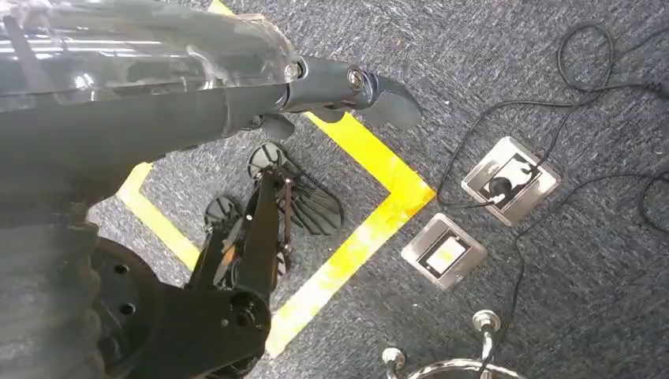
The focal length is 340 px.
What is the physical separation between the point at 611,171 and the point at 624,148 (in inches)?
1.41

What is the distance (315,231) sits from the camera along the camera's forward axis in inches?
26.32

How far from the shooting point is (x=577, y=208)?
519 millimetres

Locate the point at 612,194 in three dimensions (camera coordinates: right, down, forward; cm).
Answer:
(41.4, 0.4, 50.3)

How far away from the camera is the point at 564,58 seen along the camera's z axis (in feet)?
1.612

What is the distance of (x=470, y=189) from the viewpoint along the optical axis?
22.25 inches

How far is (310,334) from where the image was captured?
726 millimetres

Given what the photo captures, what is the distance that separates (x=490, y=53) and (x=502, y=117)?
0.326 ft

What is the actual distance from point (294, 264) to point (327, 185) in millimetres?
185

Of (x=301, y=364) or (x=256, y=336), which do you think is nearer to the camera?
(x=256, y=336)

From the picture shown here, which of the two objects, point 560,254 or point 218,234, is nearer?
point 560,254

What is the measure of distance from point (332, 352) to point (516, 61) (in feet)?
2.083

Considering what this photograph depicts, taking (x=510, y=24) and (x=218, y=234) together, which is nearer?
(x=510, y=24)

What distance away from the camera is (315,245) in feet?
2.237

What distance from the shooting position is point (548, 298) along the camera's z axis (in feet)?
1.818

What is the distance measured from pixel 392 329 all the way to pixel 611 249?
1.263ft

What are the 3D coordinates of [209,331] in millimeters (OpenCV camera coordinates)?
(-104, 117, 287)

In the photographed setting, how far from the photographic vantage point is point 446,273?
0.603 metres

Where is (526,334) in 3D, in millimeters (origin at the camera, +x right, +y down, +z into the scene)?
(327, 242, 575)

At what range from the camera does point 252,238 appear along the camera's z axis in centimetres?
42.6

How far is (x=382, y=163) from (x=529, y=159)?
23.1cm

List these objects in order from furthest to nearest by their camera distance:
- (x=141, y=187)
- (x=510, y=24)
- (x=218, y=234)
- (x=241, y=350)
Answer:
(x=141, y=187) > (x=218, y=234) > (x=510, y=24) > (x=241, y=350)

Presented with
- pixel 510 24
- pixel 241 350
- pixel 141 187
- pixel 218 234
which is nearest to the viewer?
pixel 241 350
